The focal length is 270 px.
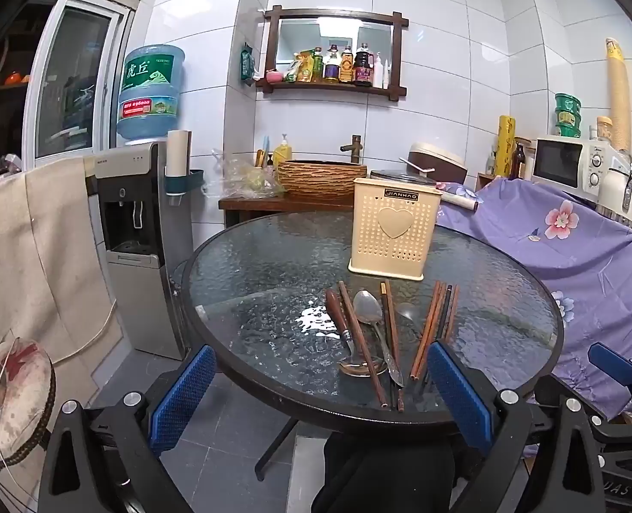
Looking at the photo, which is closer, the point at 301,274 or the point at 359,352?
the point at 359,352

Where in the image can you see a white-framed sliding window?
[71, 82]

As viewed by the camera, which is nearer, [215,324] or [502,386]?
[502,386]

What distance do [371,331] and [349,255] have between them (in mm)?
243

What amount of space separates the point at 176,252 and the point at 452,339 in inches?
40.75

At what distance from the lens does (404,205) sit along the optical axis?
0.39 metres

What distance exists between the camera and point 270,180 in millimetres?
1053

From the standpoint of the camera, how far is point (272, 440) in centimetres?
74.4

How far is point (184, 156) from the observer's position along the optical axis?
31.45 inches

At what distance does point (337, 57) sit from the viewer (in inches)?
41.77

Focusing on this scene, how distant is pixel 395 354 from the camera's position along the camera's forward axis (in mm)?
259

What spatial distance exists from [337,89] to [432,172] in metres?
0.65

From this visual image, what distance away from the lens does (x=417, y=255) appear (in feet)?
1.37

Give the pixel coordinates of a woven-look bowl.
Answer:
(321,178)

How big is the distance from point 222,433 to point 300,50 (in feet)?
5.92

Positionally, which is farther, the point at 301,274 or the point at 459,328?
the point at 301,274

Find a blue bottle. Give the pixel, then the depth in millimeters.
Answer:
[151, 92], 680 millimeters

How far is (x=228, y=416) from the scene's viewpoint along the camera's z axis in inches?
32.03

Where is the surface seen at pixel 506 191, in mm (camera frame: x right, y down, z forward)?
(890, -318, 974)

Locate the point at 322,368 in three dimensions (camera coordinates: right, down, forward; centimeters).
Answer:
(0.6, 11.3, 25.0)
